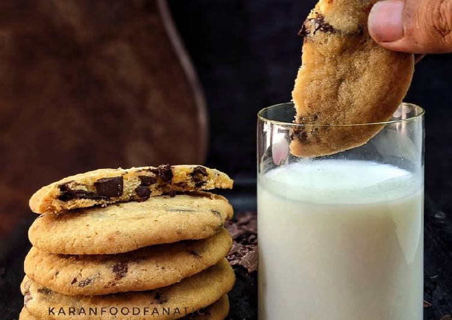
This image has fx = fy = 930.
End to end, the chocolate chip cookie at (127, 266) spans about 75 mm.
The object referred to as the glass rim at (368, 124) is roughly 65 mm long.
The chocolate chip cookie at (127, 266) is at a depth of 348 mm.
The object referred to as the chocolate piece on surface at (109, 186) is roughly 11 mm long.
